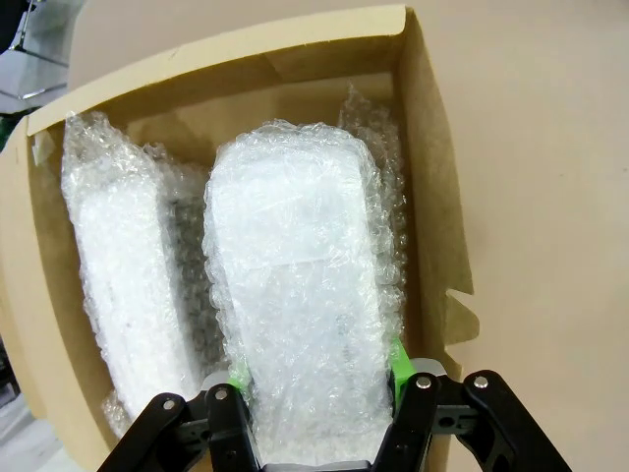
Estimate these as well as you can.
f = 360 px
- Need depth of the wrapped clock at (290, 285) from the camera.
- 105 millimeters
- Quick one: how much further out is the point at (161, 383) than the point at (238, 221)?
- 48 millimeters
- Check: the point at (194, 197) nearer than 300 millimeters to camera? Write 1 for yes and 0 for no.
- 1
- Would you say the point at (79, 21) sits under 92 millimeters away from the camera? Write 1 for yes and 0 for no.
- 0
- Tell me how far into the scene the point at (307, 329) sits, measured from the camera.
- 108 millimeters
